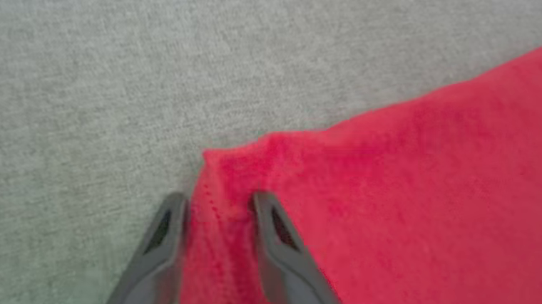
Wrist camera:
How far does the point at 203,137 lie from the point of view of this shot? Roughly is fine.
10 cm or so.

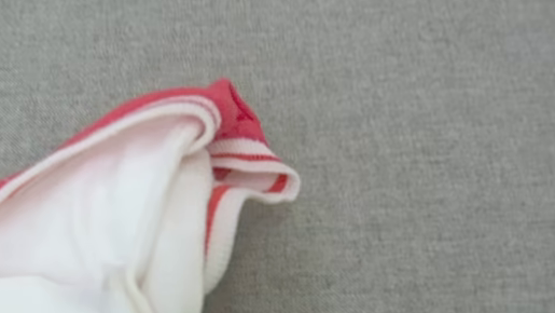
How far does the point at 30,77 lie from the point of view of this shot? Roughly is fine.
18 cm or so.

